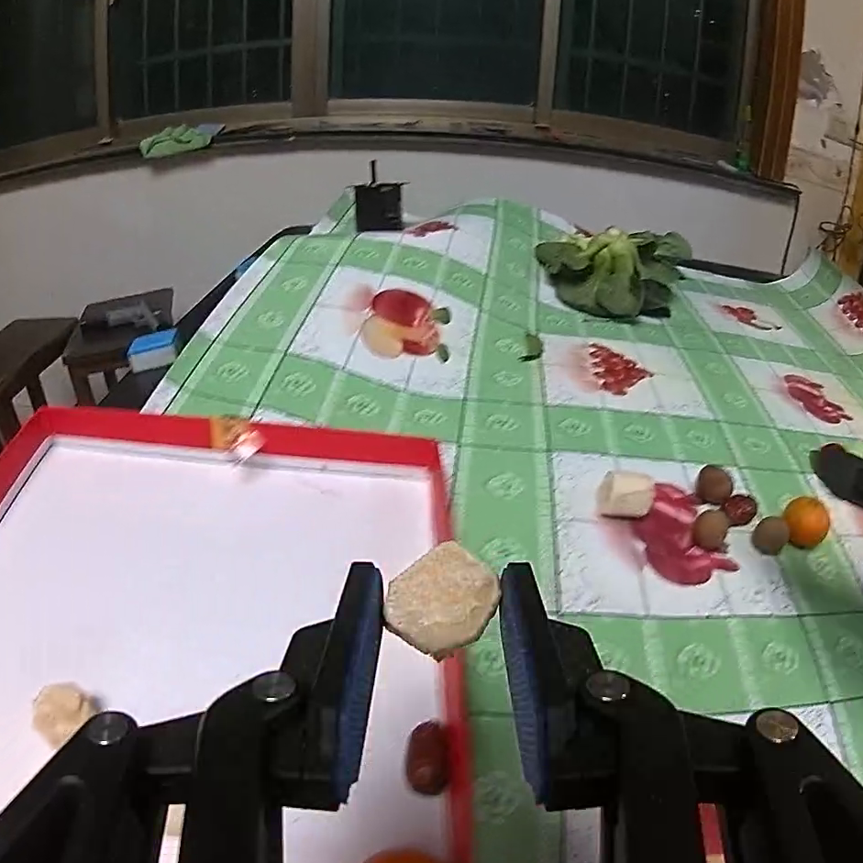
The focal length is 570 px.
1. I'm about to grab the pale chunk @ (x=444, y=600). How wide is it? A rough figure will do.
2 cm
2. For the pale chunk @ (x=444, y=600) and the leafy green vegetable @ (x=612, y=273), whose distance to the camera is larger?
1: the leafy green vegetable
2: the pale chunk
1
